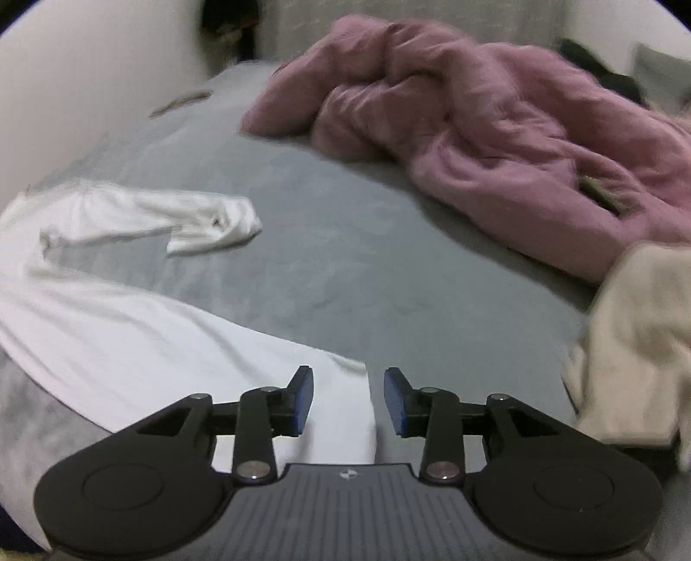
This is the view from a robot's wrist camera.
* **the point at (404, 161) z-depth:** 41.2 cm
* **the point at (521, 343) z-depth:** 23.7 cm
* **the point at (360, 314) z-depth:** 25.3 cm
